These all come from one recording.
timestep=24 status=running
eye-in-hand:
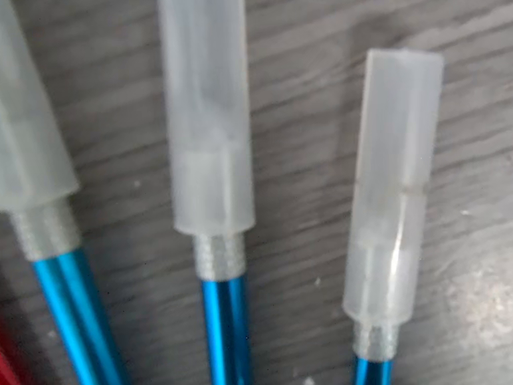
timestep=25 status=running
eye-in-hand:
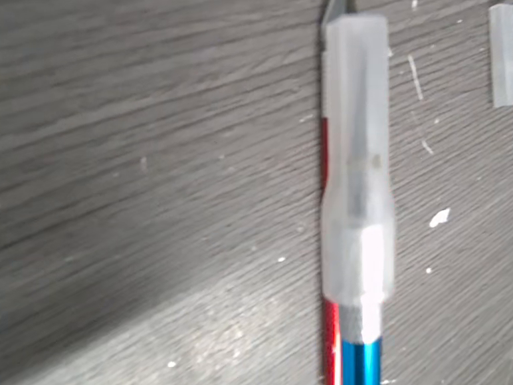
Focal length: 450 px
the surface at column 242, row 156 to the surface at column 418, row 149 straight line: 77 millimetres
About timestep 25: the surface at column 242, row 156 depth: 142 millimetres
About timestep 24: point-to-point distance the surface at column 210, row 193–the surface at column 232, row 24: 23 millimetres
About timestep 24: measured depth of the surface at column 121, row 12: 78 millimetres
